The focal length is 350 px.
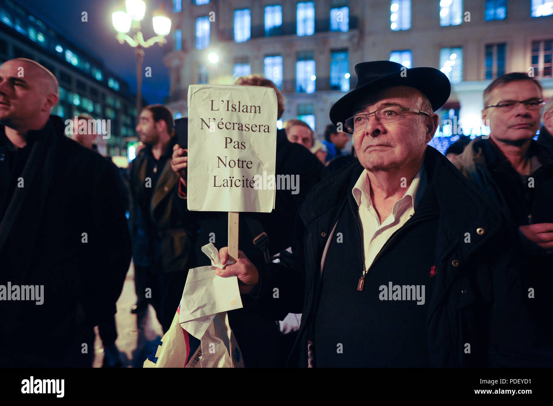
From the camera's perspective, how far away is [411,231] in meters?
1.49

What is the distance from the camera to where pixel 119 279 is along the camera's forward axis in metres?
2.40

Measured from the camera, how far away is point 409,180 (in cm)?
161

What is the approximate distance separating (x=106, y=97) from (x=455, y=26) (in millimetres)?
66501

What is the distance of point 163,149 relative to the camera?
397cm

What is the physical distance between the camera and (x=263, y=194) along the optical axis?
1.64 metres

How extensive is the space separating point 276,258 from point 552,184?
5.82ft

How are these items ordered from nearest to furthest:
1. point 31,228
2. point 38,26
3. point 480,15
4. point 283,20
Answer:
1. point 31,228
2. point 480,15
3. point 283,20
4. point 38,26

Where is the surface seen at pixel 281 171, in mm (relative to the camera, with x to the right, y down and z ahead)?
(35, -220, 2494)

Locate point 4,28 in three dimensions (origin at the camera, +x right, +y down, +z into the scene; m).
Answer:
(-26.22, -16.84, 33.94)

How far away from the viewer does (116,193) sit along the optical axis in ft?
7.80

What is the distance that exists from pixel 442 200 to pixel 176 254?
7.92 ft

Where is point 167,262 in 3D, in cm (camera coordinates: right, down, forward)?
(-100, 55, 321)

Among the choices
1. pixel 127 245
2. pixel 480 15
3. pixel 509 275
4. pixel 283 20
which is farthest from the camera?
pixel 283 20

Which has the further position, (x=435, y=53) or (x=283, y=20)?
(x=283, y=20)

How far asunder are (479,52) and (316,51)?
9718 mm

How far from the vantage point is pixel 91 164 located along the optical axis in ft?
7.48

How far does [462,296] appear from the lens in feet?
4.34

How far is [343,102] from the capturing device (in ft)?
5.41

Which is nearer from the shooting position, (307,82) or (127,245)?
(127,245)

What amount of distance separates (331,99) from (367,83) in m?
22.7

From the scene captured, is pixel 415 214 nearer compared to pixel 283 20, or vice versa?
pixel 415 214

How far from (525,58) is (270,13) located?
1538cm
